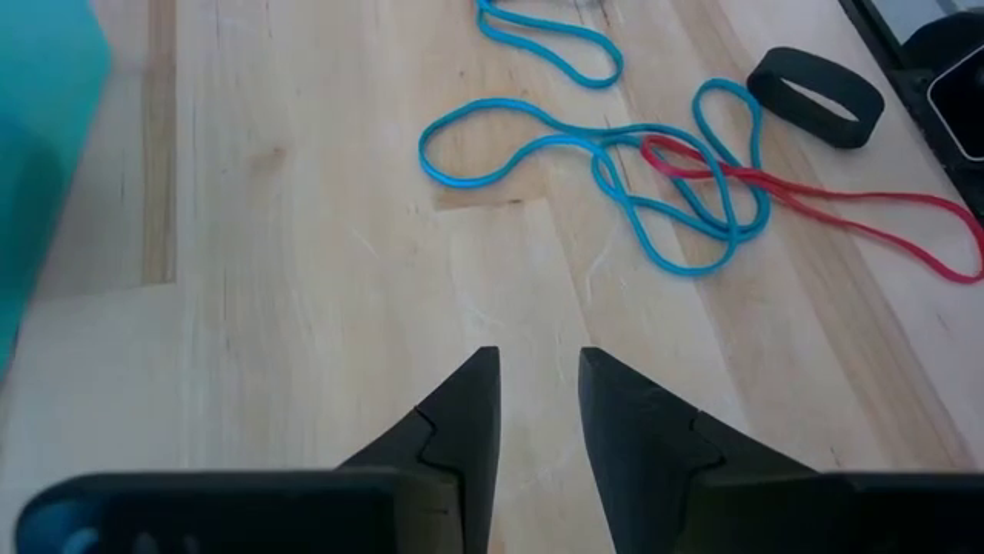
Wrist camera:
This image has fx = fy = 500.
**how far the shallow translucent green plastic bin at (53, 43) from gripper fingers
Measure in meters. Digits only.**
0.182

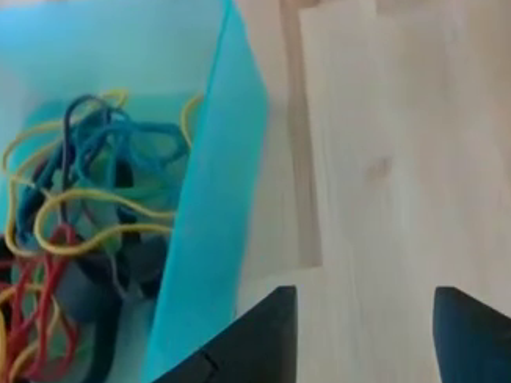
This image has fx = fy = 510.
**how far the shallow translucent green plastic bin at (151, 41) from gripper fingers
Measure in meters. Digits only.**
0.213

